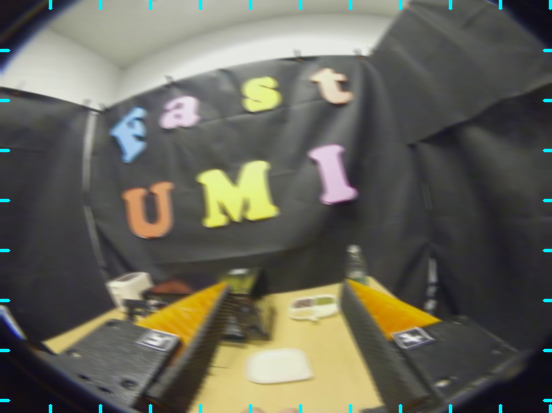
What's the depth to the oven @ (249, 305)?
Relative to the camera, the oven @ (249, 305) sits at a depth of 0.488 m.
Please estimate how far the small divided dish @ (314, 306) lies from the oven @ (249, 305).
The actual distance between the small divided dish @ (314, 306) and the oven @ (249, 305) is close to 0.292 m.
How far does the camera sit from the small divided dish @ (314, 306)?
The photo places the small divided dish @ (314, 306) at a depth of 0.668 m.
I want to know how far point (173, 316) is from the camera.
The distance from the camera to point (173, 316) comes out to 0.096 m.
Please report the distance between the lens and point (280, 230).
Along the camera's viewing axis, point (280, 230) is 0.990 m out.
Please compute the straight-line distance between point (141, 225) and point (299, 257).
Straight-line distance, point (141, 225) to point (299, 257): 0.867 m.
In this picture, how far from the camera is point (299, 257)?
In camera coordinates, point (299, 257) has a depth of 0.975 m.
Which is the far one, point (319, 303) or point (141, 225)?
In terms of distance to the camera, between point (319, 303) and point (141, 225) the larger belongs to point (141, 225).
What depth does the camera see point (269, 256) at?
Point (269, 256) sits 0.984 m from the camera.
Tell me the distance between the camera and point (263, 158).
The z-distance from the camera to point (263, 158) is 1.034 m.
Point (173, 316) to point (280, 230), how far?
The Euclidean distance from point (173, 316) to point (280, 230) measures 0.899 m.
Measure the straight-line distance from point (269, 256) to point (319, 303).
Between point (269, 256) and point (319, 303), the distance is 0.375 m.
